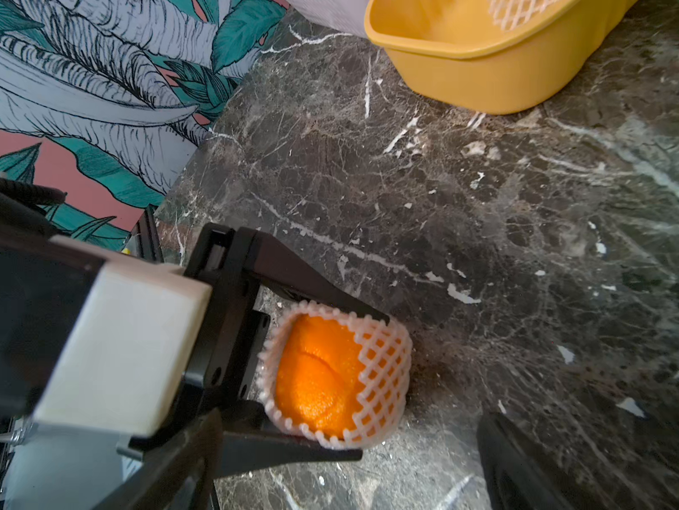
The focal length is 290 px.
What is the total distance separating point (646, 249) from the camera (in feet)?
0.439

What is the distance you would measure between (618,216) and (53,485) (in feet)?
2.348

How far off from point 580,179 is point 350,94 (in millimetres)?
240

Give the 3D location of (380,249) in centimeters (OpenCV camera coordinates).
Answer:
(3.3, -0.4, 22.6)

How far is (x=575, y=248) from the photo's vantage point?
0.151 metres

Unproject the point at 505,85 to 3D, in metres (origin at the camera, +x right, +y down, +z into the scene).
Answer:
(0.101, -0.095, 0.172)

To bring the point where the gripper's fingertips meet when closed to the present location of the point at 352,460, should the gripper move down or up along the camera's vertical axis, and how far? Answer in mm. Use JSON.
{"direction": "down", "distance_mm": 42}

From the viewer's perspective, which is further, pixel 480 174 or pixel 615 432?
pixel 480 174

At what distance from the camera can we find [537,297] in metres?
0.153

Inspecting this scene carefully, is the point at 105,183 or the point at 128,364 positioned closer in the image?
the point at 128,364

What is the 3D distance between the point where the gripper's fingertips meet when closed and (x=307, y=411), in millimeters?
45

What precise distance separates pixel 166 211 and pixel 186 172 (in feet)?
0.251

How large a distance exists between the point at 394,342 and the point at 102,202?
0.667m

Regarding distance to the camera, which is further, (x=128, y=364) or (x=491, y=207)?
(x=491, y=207)

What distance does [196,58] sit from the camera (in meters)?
0.537

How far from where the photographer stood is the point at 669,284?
12.5cm

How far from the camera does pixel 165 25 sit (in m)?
0.494

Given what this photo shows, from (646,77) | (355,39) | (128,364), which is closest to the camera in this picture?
(128,364)

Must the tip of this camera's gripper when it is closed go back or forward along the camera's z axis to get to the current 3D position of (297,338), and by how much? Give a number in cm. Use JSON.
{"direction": "forward", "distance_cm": 5.3}

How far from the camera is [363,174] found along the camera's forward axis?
10.48 inches

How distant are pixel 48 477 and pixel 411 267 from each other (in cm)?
63.8

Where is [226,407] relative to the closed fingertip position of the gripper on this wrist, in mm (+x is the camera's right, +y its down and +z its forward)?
(-60, 19, 49)

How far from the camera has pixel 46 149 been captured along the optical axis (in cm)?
49.4

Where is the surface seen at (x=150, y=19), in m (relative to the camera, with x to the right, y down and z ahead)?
(-0.307, -0.357, 0.482)

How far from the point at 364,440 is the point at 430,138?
0.209m

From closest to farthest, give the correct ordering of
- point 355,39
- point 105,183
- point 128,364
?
point 128,364, point 355,39, point 105,183

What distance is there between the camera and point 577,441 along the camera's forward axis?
0.409 ft
